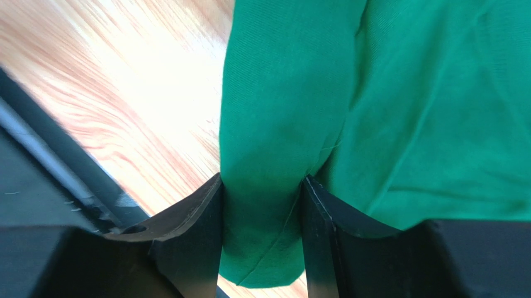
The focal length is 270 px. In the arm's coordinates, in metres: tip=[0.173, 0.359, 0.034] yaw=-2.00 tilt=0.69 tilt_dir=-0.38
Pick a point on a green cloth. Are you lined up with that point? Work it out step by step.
Green cloth: pixel (376, 86)
Going straight down, the gripper lands at: (261, 178)
Error right in the image ≈ 0.061 m
Error up in the image ≈ 0.050 m
Image right, in the arm's axes = (cos(yaw), sin(yaw)) = (cos(-2.00), sin(-2.00)) = (-0.416, -0.909)
Image up, in the arm's axes = (-sin(yaw), cos(yaw)) = (0.909, -0.416)
Move = error right × image right + error up × image up = 0.061 × (-0.416, -0.909) + 0.050 × (0.909, -0.416) = (0.020, -0.076) m
Target = tip + move = (0.173, 0.359) + (0.020, -0.076) = (0.193, 0.283) m
Length of the move = √(0.020² + (-0.076)²) = 0.079 m
Lined up (within 0.02 m)? 0.079 ≥ 0.02, so no
